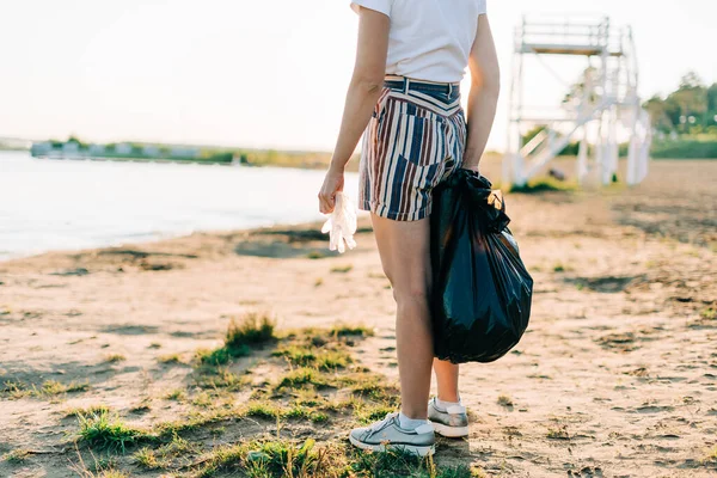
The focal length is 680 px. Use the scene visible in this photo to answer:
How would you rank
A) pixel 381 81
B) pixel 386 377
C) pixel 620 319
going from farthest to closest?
1. pixel 620 319
2. pixel 386 377
3. pixel 381 81

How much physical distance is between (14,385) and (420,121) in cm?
274

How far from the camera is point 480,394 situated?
3.73 metres

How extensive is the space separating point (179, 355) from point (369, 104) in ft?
8.62

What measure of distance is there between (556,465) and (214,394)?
1865 mm

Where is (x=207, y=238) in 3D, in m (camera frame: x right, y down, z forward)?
(-2.68, -0.01, 12.10)

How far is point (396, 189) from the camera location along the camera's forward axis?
2.58 meters

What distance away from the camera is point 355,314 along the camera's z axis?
6.10 meters

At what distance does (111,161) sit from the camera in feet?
190

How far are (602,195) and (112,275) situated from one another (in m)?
15.1

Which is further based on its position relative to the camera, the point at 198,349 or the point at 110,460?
the point at 198,349

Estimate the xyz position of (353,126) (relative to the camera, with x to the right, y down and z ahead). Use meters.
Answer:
(-0.02, -0.42, 2.55)

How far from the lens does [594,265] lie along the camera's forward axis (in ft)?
26.2

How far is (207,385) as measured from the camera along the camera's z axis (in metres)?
3.88

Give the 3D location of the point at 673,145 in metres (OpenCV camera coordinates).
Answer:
(24.59, -7.32, 53.28)

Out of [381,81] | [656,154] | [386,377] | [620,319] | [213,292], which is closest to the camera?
[381,81]

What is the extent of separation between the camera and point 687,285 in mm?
6238

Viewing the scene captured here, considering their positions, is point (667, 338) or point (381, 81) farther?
point (667, 338)

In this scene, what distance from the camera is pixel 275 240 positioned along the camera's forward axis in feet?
41.2

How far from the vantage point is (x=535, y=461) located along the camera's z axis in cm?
274

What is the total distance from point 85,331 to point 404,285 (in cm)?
343

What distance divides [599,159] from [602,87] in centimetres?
285

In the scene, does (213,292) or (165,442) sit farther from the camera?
(213,292)
